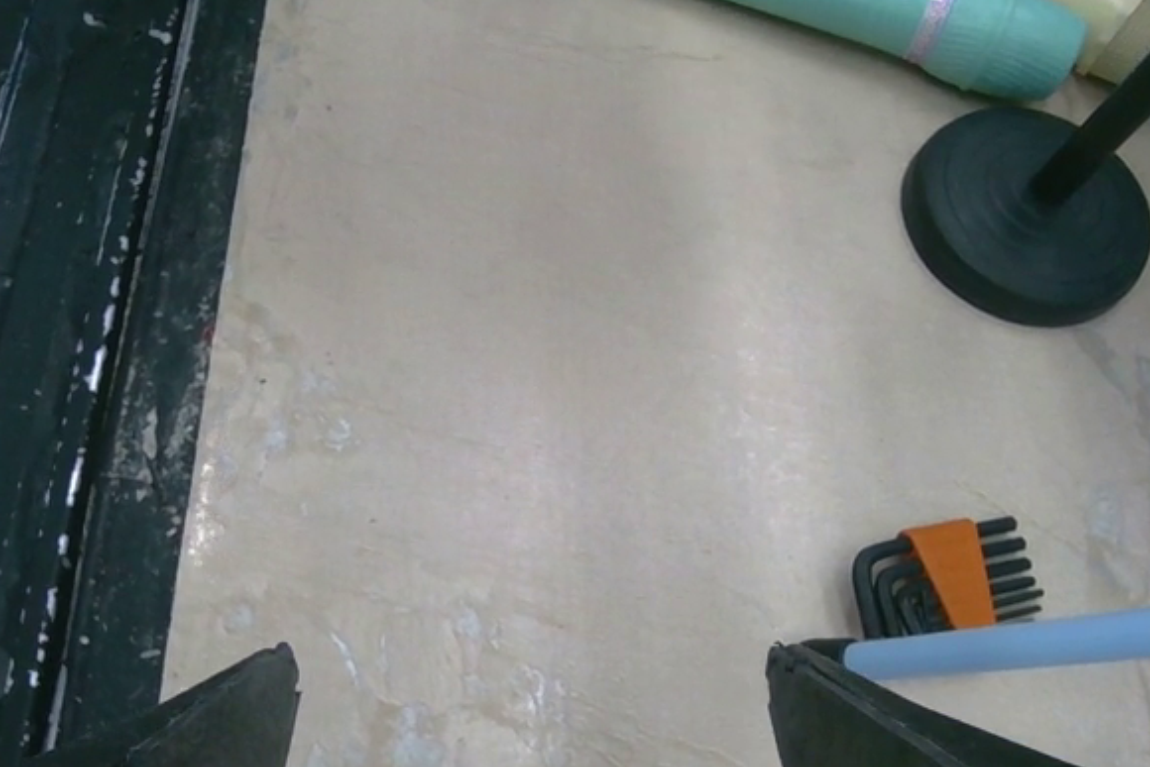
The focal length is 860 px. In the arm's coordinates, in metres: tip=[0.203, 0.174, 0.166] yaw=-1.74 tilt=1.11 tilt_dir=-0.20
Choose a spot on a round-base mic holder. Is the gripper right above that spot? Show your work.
Round-base mic holder: at (1039, 260)
Spot straight below the gripper: (501, 736)
Error right in the image ≈ 0.225 m
Error up in the image ≈ 0.190 m
Image right, in the arm's axes = (cos(yaw), sin(yaw)) = (cos(-1.74), sin(-1.74)) = (-0.168, -0.986)
Image up, in the arm's axes = (-sin(yaw), cos(yaw)) = (0.986, -0.168)
Move = error right × image right + error up × image up = 0.225 × (-0.168, -0.986) + 0.190 × (0.986, -0.168) = (0.150, -0.254) m
New position = tip + move = (0.203, 0.174) + (0.150, -0.254) = (0.353, -0.080) m
Distance to move = √(0.150² + (-0.254)²) = 0.295 m
Lined up (within 0.02 m)? 0.295 ≥ 0.02, so no
